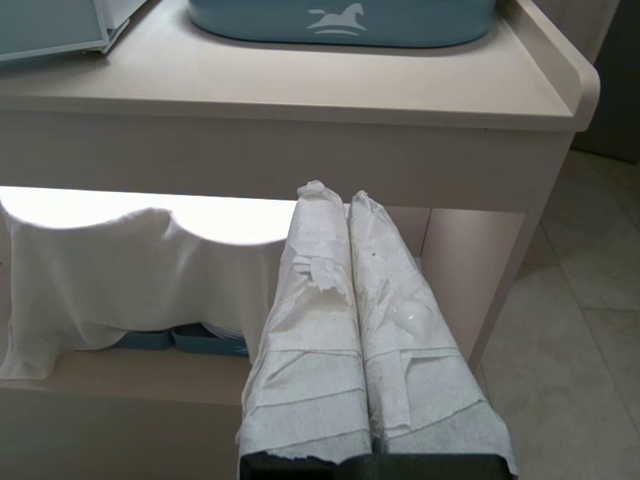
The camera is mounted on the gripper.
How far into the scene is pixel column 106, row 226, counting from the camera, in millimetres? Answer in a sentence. From where the picture was taken, pixel column 106, row 226 is about 676 mm away.
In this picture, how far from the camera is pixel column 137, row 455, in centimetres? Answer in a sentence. Along the camera's viewing axis, pixel column 137, row 455 is 88.0 cm out.
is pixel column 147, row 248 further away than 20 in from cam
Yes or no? yes
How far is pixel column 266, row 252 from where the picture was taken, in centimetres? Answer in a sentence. The camera is separated from pixel column 266, row 252 by 65.4 cm.
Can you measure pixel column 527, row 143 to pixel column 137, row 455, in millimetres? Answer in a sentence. Pixel column 527, row 143 and pixel column 137, row 455 are 818 mm apart.
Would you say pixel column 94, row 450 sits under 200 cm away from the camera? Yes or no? yes
